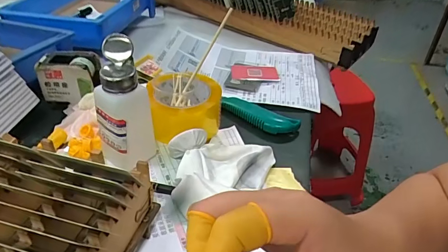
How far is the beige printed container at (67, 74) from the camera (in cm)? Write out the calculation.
Opposite edges: (34, 67), (100, 67)
Physical size ≈ 10.0 cm
Size in the image = 100 − 34 = 66 px
Focal length ≈ 350 px
Depth = focal length × physical size / size in the image = 350 × 10.0 / 66 = 53.0 cm
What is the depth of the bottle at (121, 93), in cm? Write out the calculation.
Opposite edges: (109, 34), (132, 169)
Physical size ≈ 16.1 cm
Size in the image = √((132 − 109)² + (169 − 34)²) = 137 px
Depth = focal length × physical size / size in the image = 350 × 16.1 / 137 = 41.1 cm
